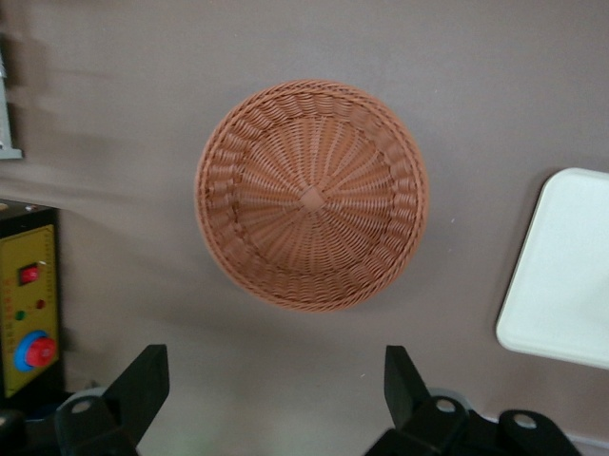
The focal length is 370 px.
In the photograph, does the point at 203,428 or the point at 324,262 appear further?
the point at 203,428

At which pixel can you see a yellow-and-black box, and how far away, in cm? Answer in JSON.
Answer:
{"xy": [28, 304], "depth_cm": 51.6}

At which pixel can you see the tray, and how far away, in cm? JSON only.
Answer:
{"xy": [561, 275], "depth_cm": 51.2}

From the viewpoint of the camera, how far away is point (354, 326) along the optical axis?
55.9 cm

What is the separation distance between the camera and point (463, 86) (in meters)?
0.466

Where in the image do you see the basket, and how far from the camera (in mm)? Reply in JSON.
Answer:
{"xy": [313, 195], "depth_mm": 506}

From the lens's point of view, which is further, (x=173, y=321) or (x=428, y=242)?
(x=173, y=321)

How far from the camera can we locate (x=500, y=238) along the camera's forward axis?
1.669ft

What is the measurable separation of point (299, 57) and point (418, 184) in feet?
0.734

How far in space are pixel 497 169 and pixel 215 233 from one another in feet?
1.258

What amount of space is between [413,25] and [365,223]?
25.6 centimetres

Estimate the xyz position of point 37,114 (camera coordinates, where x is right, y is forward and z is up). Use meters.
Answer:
(-0.383, 0.522, 0.169)

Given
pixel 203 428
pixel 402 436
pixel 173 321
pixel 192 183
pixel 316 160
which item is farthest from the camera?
pixel 203 428

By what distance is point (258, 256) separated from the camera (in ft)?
1.728

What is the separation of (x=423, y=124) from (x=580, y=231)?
25.8cm

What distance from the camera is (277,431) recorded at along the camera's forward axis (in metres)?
0.617

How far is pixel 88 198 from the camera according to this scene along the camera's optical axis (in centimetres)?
54.6

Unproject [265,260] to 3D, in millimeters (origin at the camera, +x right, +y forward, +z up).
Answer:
(-59, 528, -40)

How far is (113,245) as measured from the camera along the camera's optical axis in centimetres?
56.1

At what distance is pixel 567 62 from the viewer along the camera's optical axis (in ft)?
1.476
